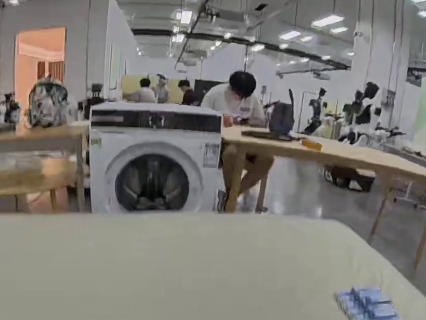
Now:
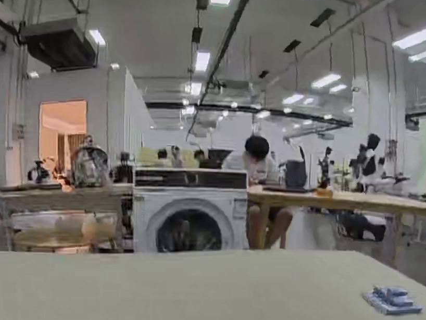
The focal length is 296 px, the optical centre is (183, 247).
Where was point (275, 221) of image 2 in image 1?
[254, 163]
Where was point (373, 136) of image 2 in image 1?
[371, 85]
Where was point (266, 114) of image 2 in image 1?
[261, 48]
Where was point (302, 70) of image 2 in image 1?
[303, 7]
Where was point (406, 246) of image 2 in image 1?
[393, 202]
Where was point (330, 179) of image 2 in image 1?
[321, 121]
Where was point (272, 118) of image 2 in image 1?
[266, 52]
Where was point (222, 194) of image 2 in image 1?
[191, 138]
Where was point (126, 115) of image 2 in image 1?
[108, 43]
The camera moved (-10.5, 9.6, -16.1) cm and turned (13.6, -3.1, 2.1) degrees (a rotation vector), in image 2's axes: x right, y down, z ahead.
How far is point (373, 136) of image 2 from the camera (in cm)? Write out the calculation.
In image 1: (371, 85)
Lens distortion: too large to triangulate
Depth by eye ~ 362.8 cm
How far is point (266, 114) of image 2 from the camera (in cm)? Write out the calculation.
In image 1: (261, 48)
Lens distortion: too large to triangulate
Depth by eye ~ 775.0 cm
